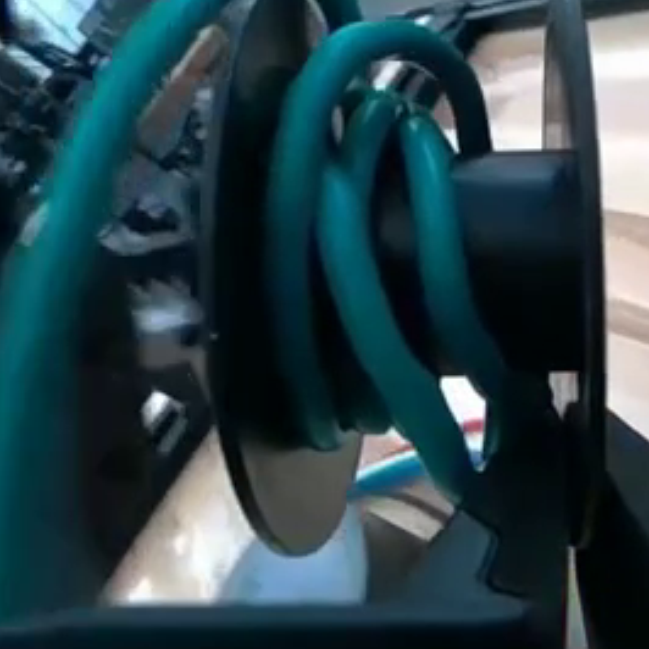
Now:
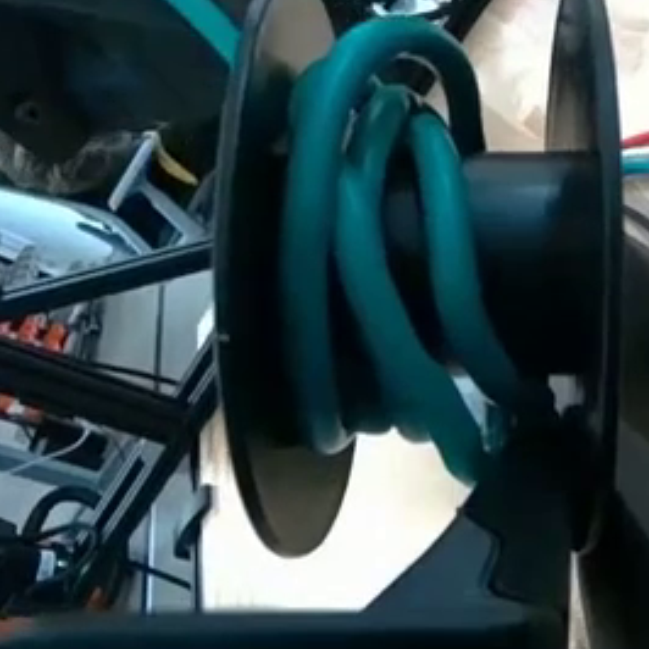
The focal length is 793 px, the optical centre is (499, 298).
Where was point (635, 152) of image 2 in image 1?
hidden
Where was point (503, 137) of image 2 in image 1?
hidden
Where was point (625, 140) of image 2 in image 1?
hidden
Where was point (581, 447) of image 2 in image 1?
on the gripper
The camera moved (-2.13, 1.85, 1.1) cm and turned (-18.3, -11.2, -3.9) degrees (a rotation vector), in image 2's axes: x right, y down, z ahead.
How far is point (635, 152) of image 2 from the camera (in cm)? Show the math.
In image 1: hidden, so can't triangulate
Estimated depth ≈ 38.2 cm
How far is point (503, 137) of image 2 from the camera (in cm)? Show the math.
In image 1: hidden, so can't triangulate
Estimated depth ≈ 50.3 cm
